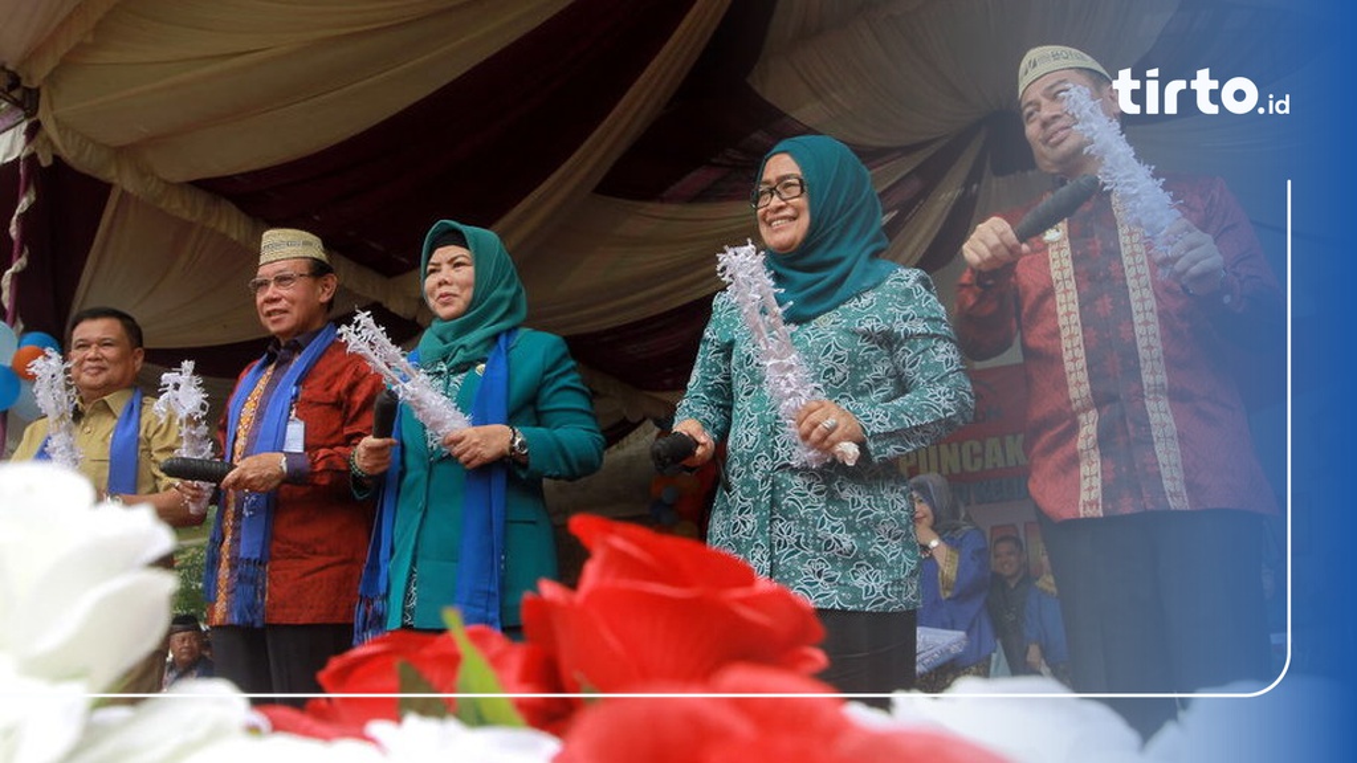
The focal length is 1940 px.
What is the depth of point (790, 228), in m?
4.575
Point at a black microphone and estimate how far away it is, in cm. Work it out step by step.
Pixel: (1056, 207)
Endpoints: (1015, 235), (1096, 178)
Span in pixels = √((1096 - 1015)² + (235 - 178)²) = 99 px
Real span ≈ 19.7 cm
Depth = focal length × real span / span in pixels = 1940 × 19.7 / 99 = 386.0 cm
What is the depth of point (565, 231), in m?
5.678
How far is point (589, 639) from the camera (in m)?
2.410
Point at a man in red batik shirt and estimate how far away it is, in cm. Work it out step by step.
Pixel: (1136, 411)
Endpoints: (1060, 47), (1174, 709)
Span in pixels = √((1174 - 1060)² + (709 - 47)²) = 672 px
Real span ≈ 127.9 cm
Depth = focal length × real span / span in pixels = 1940 × 127.9 / 672 = 369.2 cm
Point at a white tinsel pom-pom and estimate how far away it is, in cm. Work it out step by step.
Pixel: (774, 347)
Endpoints: (733, 248), (823, 461)
Span in pixels = √((823 - 733)² + (461 - 248)²) = 231 px
Real span ≈ 51.5 cm
Depth = focal length × real span / span in pixels = 1940 × 51.5 / 231 = 432.5 cm
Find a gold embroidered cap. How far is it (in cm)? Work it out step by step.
Pixel: (1054, 64)
Endpoints: (1018, 69), (1095, 60)
Span in pixels = √((1095 - 1018)² + (69 - 60)²) = 78 px
Real span ≈ 14.5 cm
Depth = focal length × real span / span in pixels = 1940 × 14.5 / 78 = 360.6 cm
